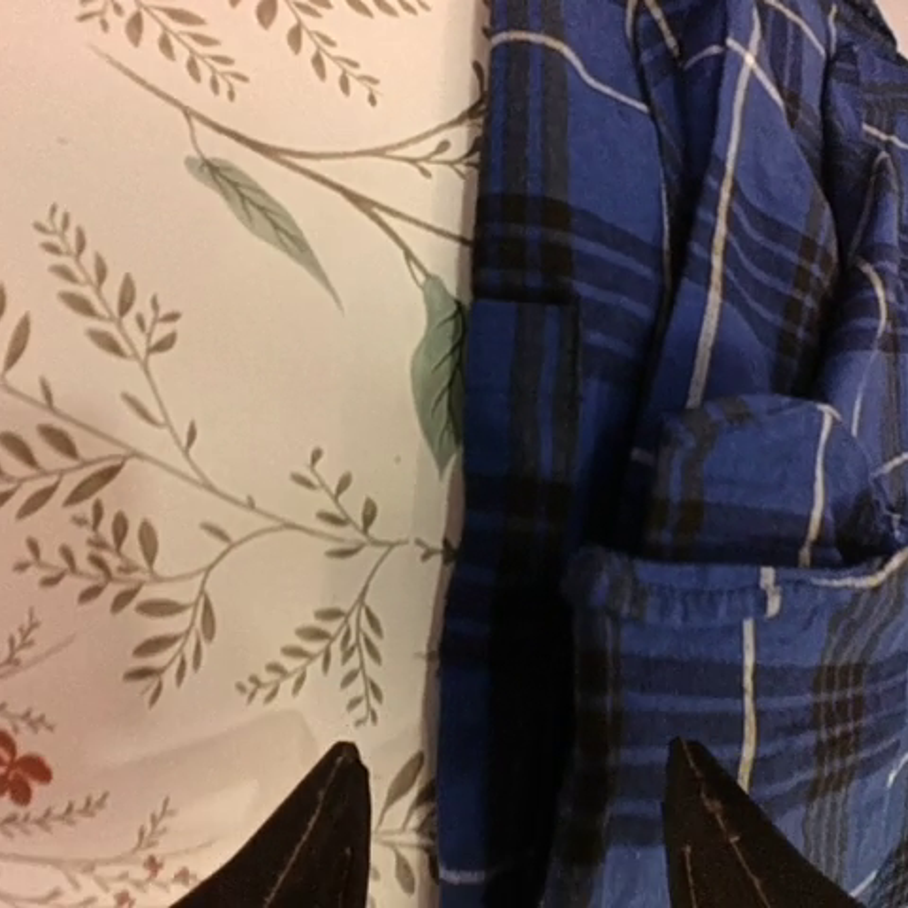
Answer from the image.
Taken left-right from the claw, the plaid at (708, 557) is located 0.040 metres to the right.
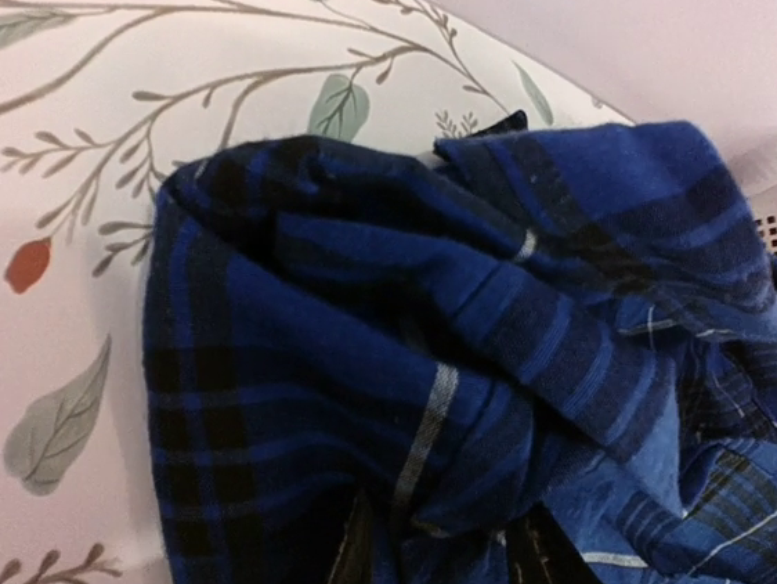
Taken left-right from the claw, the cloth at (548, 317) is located 0.019 metres to the right.
